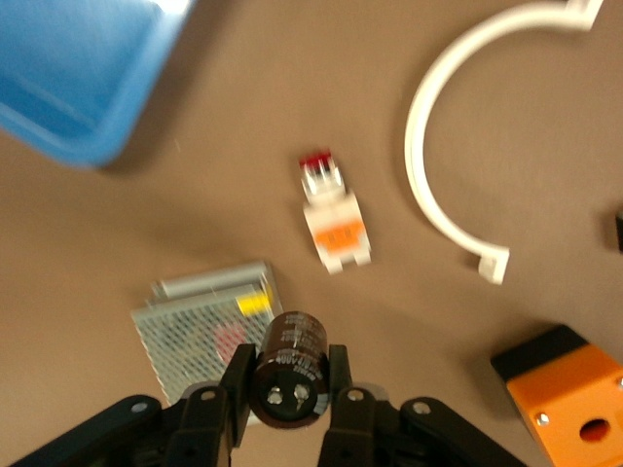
**Can I get the width of the capacitor at pixel (289, 365)? Reply in plain English.**
Around 0.027 m, I'd say.

**Looking at this photo, what's the depth of the capacitor at pixel (289, 365)? Reply in plain English.**
About 0.135 m.

**Report the longest visible dimension of the capacitor at pixel (289, 365). Reply in plain English.**
It's 0.050 m long.

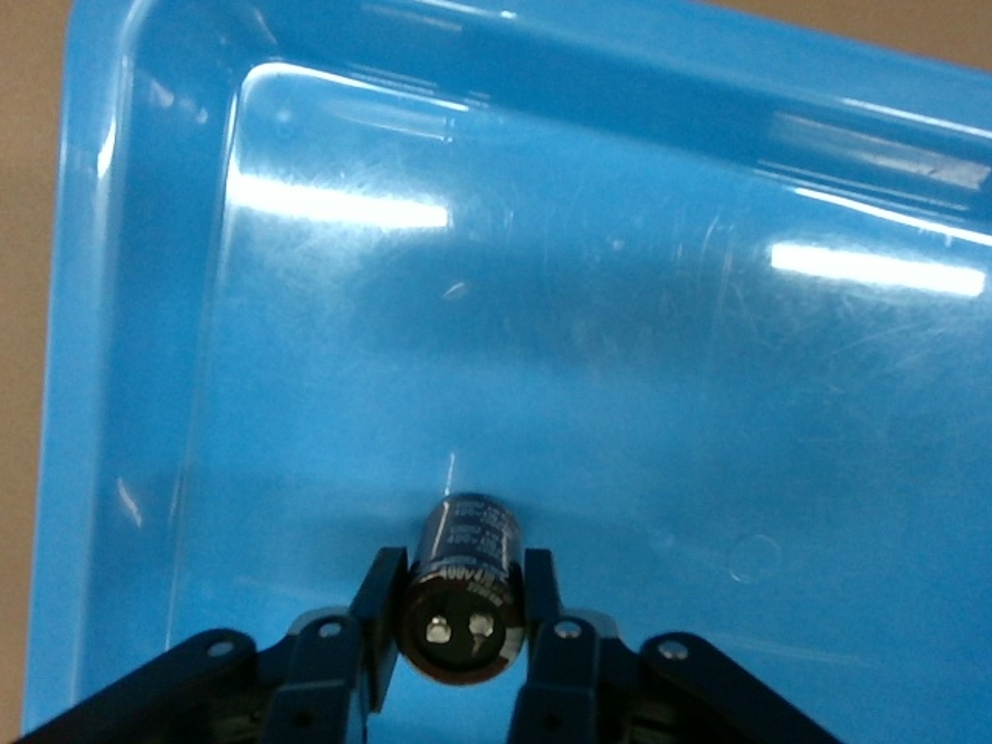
**Looking at this photo, what's the depth of the capacitor at pixel (461, 585)? Reply in plain English.**
About 0.135 m.

